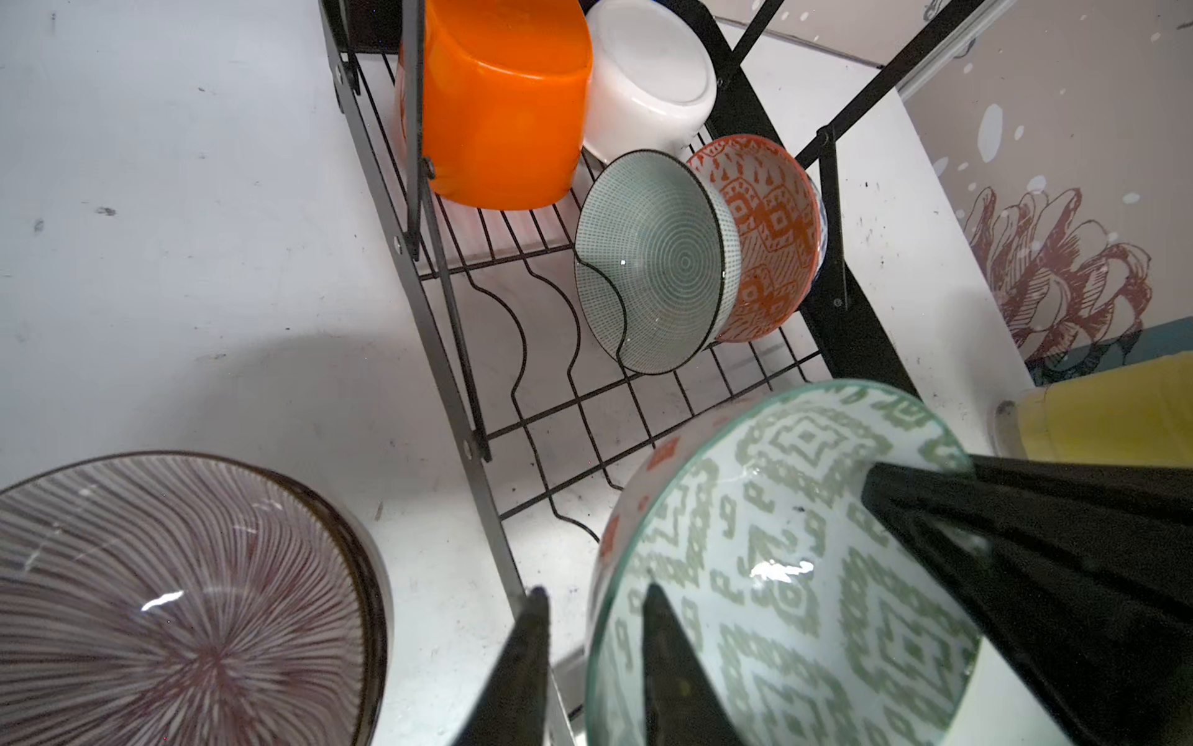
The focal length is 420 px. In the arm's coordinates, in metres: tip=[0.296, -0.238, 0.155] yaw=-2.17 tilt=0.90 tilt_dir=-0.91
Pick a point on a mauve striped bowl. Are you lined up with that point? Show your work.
Mauve striped bowl: pixel (196, 592)
Spot straight below the gripper: (590, 607)
Error right in the picture: about -0.103 m
Error up in the picture: about -0.001 m
Picture right, in the arm's axes = (cos(yaw), sin(yaw)) = (cos(-2.17), sin(-2.17)) = (-0.564, -0.826)
Picture up, in the arm's axes = (-sin(yaw), cos(yaw)) = (0.826, -0.564)
Move = error right * picture right + error up * picture up = -0.103 * (-0.564, -0.826) + (-0.001) * (0.826, -0.564) = (0.057, 0.086) m
Target = tip + move = (0.296, -0.238) + (0.057, 0.086) = (0.353, -0.152) m
Distance to move = sqrt(0.057^2 + 0.086^2) = 0.103 m
Lined up (within 0.02 m)? 0.103 >= 0.02, so no
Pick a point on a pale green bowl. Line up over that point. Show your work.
Pale green bowl: pixel (656, 234)
Spot straight below the gripper: (590, 607)
Error right in the picture: about 0.070 m
Error up in the picture: about 0.167 m
Picture right, in the arm's axes = (cos(yaw), sin(yaw)) = (cos(-2.17), sin(-2.17)) = (-0.564, -0.826)
Picture up, in the arm's axes = (-sin(yaw), cos(yaw)) = (0.826, -0.564)
Move = error right * picture right + error up * picture up = 0.070 * (-0.564, -0.826) + 0.167 * (0.826, -0.564) = (0.098, -0.152) m
Target = tip + move = (0.296, -0.238) + (0.098, -0.152) = (0.394, -0.390) m
Distance to move = sqrt(0.098^2 + (-0.152)^2) = 0.181 m
Lined up already (within 0.02 m)? 0.181 >= 0.02, so no
